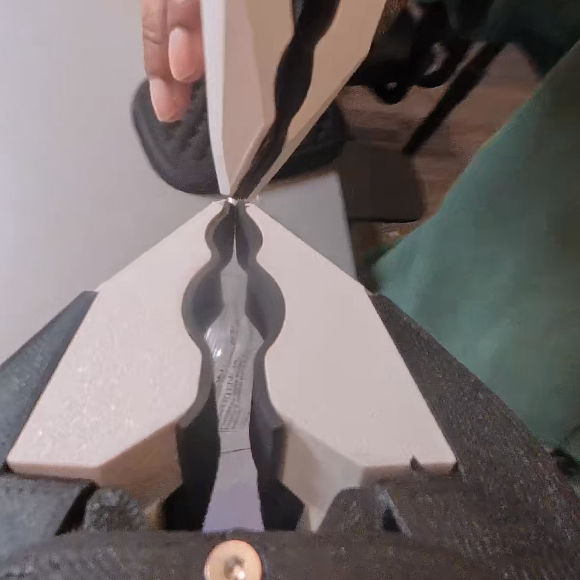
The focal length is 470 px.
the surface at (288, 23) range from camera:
0.13 meters
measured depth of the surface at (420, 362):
0.09 meters
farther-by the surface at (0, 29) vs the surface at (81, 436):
0.30 meters
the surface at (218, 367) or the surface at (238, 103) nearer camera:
the surface at (238, 103)
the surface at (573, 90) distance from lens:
0.30 meters
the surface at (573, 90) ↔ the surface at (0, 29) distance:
0.44 meters
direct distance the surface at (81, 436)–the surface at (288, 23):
0.12 meters
